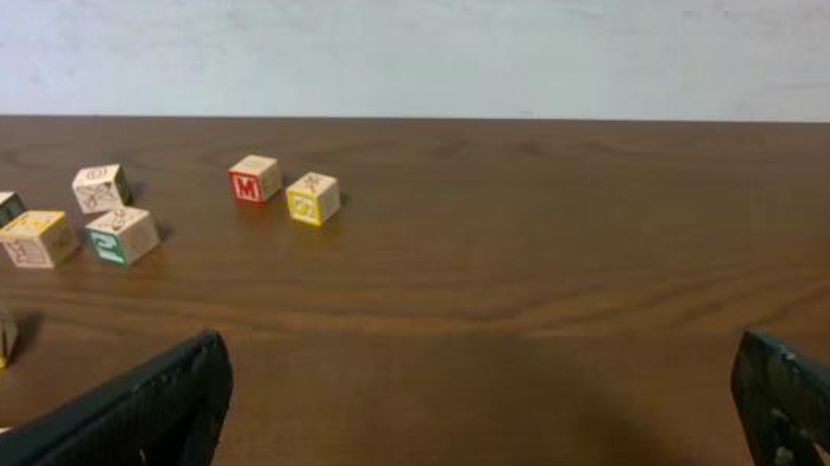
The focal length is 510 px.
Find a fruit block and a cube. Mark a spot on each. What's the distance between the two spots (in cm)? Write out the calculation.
Fruit block: pixel (41, 244), depth ≈ 35.4 cm
Cube: pixel (121, 232), depth ≈ 35.6 cm
Offset in the image plane ≈ 5.6 cm
Depth offset = 35.6 - 35.4 = 0.2 cm
Distance = √(offset in the image plane² + depth offset²) = √(5.6² + 0.2²) = 5.6 cm
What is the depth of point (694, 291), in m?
0.356
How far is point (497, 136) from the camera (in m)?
0.571
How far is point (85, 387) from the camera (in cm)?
27.9
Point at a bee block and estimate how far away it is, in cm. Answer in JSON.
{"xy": [99, 185], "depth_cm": 40.9}
